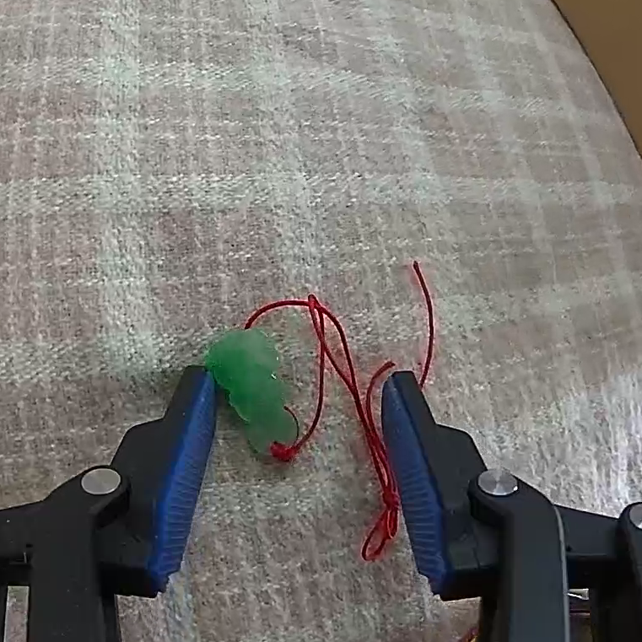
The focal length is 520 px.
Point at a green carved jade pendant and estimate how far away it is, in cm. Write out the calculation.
Pixel: (249, 386)
Edges: (228, 405), (278, 376)
Size in pixels = √((278 − 228)² + (405 − 376)²) = 58 px
Actual size ≈ 1.4 cm
Distance from the camera = focal length × actual size / size in pixels = 520 × 1.4 / 58 = 12.6 cm
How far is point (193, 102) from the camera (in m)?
0.14
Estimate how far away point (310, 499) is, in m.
0.12
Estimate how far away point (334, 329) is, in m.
0.13
